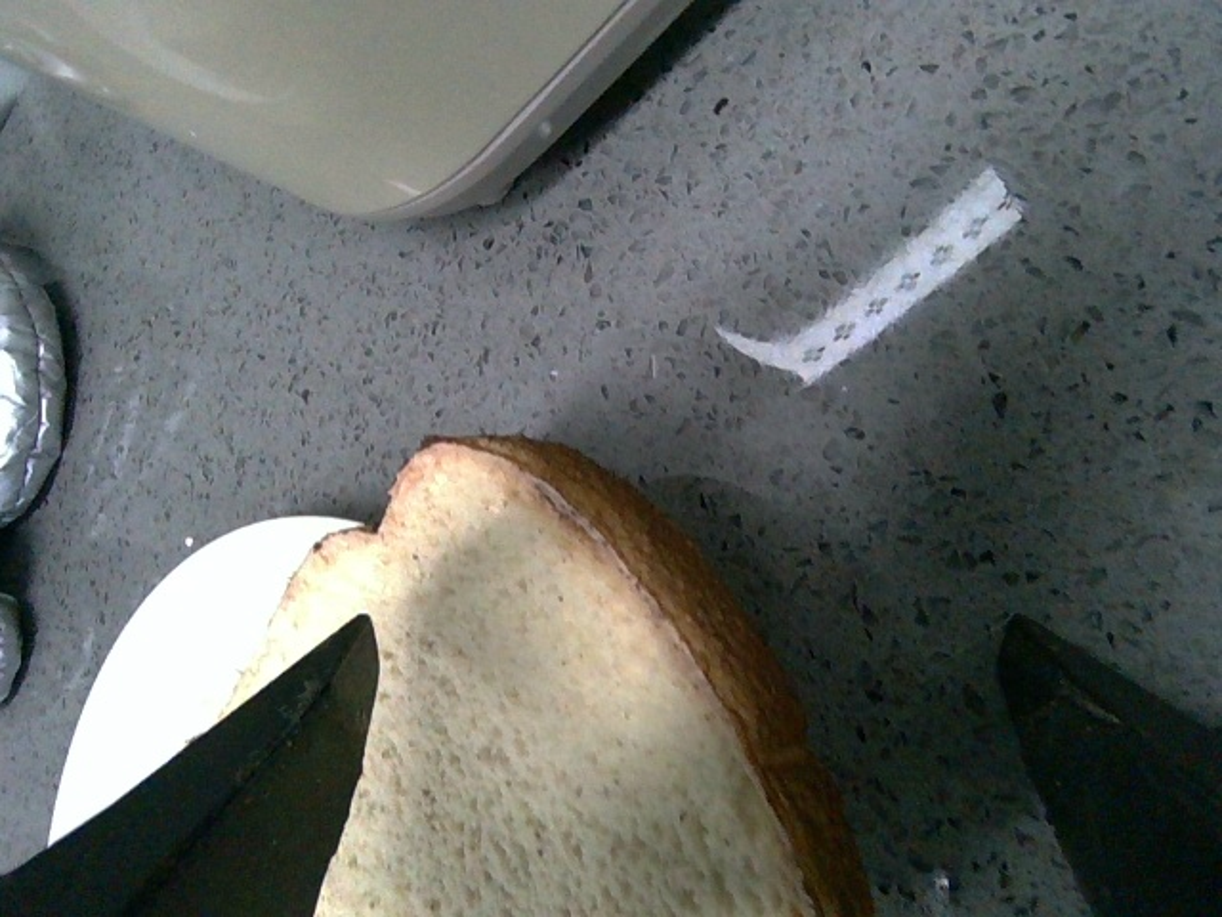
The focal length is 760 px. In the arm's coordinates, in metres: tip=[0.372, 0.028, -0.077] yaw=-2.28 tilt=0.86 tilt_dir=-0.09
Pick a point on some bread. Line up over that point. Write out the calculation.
Bread: at (587, 746)
Spot straight below the gripper: (671, 638)
Gap right in the picture ≈ -0.007 m
Gap up in the picture ≈ -0.013 m
Picture right, in the arm's axes = (cos(yaw), sin(yaw)) = (cos(-2.28), sin(-2.28)) = (-0.651, -0.759)
Picture up, in the arm's axes = (-sin(yaw), cos(yaw)) = (0.759, -0.651)
Move = gap right × picture right + gap up × picture up = -0.007 × (-0.651, -0.759) + (-0.013) × (0.759, -0.651) = (-0.005, 0.014) m
Goal = tip + move = (0.372, 0.028) + (-0.005, 0.014) = (0.367, 0.042) m
Length of the move = √((-0.005)² + 0.014²) = 0.015 m
Already lined up (within 0.02 m)? 0.015 < 0.02, so yes
